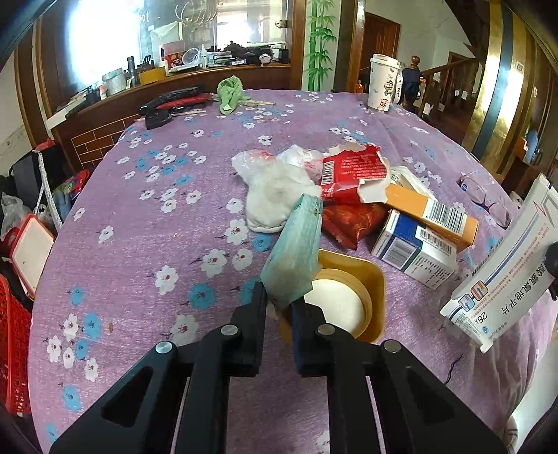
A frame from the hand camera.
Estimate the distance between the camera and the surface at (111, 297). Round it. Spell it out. Fourteen centimetres
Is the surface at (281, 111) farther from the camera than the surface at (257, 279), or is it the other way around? The surface at (281, 111)
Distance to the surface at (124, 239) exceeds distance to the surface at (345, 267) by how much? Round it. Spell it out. Four centimetres
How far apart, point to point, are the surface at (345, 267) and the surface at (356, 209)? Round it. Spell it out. Six centimetres
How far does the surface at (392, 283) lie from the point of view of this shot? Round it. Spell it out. Sixteen centimetres
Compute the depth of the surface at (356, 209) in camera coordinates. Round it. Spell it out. Eighteen centimetres
